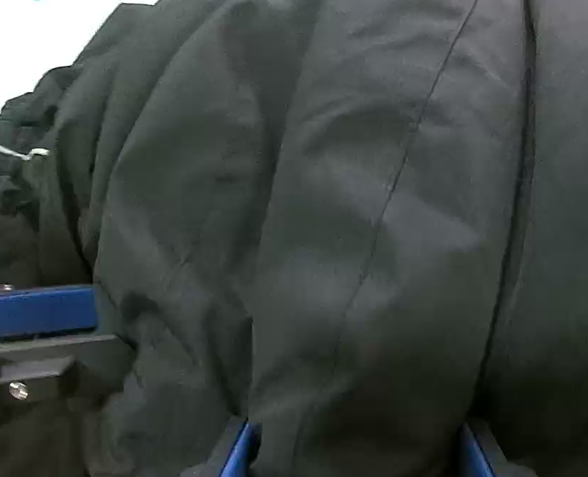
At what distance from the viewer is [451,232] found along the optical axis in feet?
0.328

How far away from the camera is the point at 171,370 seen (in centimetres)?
14.1

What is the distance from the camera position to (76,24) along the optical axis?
48.0cm

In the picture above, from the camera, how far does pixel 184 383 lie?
0.449ft

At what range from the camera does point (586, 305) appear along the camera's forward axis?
94 mm

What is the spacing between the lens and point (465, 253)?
98 mm

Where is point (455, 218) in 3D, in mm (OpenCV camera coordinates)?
(38, -6, 101)

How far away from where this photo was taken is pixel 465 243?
0.324ft

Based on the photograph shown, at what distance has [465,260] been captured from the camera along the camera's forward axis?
98 millimetres

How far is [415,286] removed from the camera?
98 millimetres
